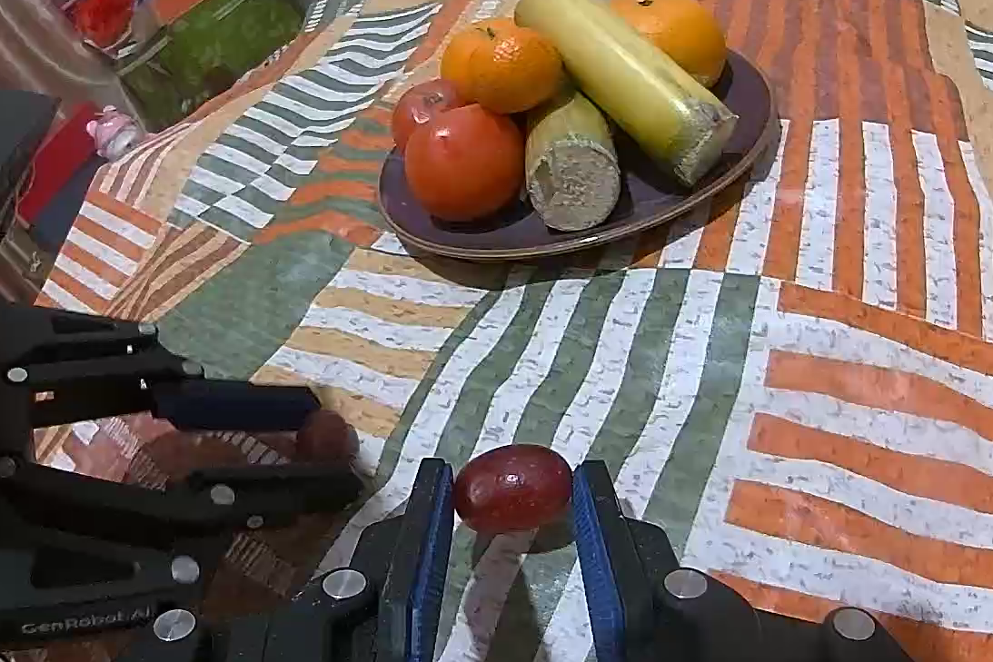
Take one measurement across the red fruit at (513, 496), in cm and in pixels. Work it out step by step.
Physical span: about 1.9 cm
Edge pixels: (508, 446), (518, 530)
Apparent span = sqrt((518 - 508)^2 + (530 - 446)^2) = 85 px
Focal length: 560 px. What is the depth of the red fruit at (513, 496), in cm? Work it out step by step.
Distance = focal length * physical span / apparent span = 560 * 1.9 / 85 = 12.5 cm
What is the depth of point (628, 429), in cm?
15.8
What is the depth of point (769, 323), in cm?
16.1
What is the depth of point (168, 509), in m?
0.12
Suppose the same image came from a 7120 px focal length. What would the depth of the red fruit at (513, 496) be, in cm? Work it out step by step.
Distance = focal length * physical span / apparent span = 7120 * 1.9 / 85 = 159.2 cm
